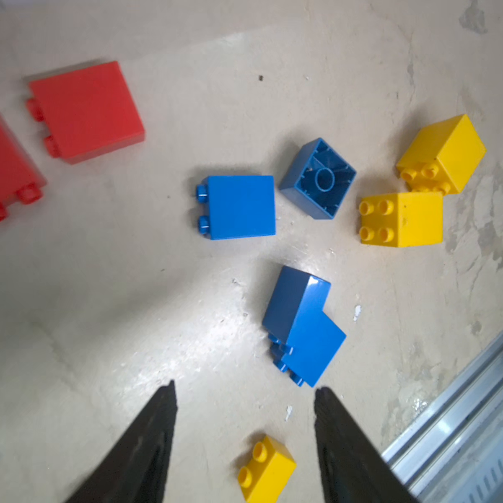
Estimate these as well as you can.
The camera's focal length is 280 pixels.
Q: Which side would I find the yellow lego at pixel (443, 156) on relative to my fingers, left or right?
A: right
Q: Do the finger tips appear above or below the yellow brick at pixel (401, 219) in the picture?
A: below
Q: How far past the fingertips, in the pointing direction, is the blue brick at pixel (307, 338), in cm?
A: approx. 5.6 cm
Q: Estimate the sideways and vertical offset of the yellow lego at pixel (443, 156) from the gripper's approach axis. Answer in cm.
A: right 13.0 cm / up 5.3 cm
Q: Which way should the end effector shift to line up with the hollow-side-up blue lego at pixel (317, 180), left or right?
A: right
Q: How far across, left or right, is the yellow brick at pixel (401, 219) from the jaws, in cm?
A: right 9.7 cm
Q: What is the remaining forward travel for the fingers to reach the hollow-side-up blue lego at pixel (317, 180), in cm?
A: approx. 10.7 cm
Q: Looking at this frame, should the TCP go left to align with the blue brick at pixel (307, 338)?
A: no
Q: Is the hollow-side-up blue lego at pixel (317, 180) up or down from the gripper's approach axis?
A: up
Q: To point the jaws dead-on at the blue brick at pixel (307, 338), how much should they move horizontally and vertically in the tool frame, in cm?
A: right 3.5 cm / down 2.6 cm
